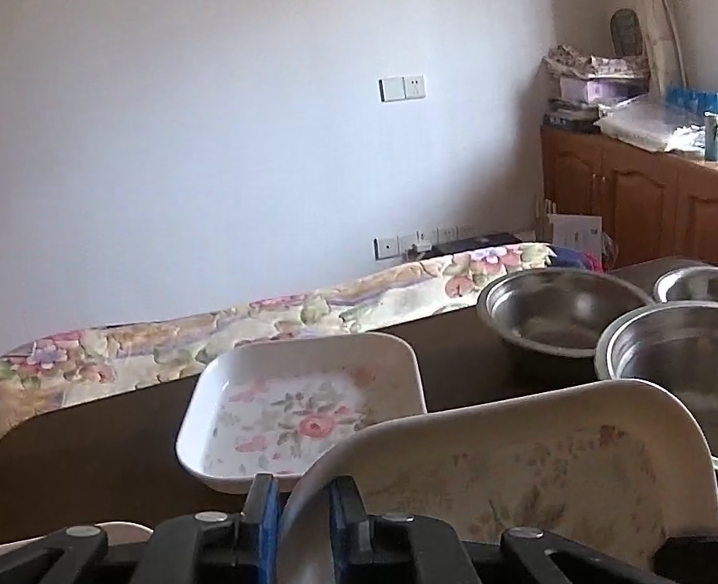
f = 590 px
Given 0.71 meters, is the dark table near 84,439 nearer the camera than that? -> yes
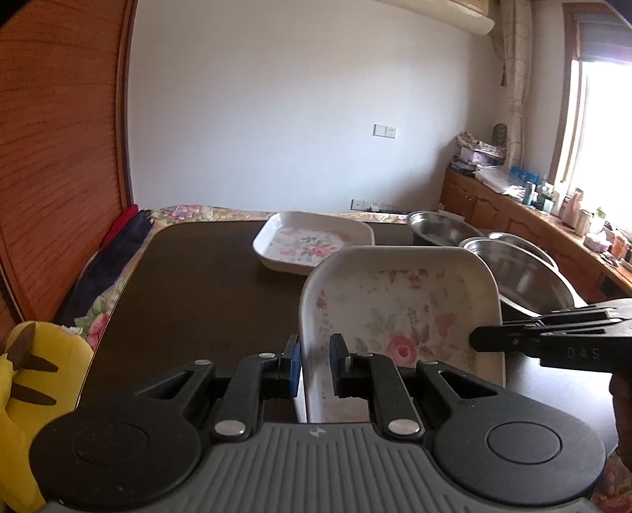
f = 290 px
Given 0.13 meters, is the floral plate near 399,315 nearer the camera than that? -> no
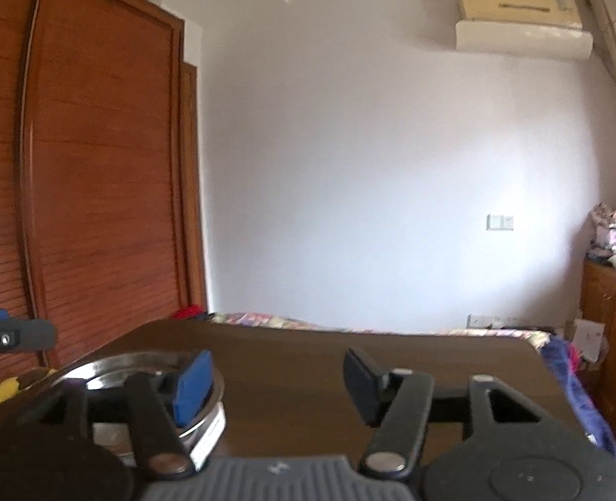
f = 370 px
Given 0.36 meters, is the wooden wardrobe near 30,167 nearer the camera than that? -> no
